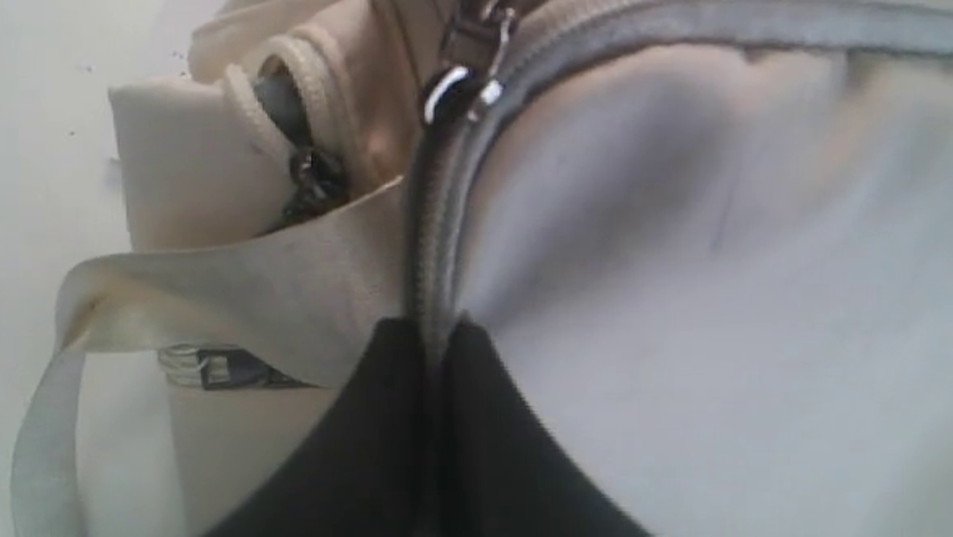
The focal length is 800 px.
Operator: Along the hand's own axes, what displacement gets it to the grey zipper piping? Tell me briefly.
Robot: 1.7in to the right, 2.1in up and 0.6in forward.
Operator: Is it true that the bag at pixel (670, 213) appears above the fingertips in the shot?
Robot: Yes.
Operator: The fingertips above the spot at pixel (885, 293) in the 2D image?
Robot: No.
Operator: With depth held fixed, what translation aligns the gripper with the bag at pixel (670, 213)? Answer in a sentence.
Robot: Jog 1.5in to the right and 0.9in up.
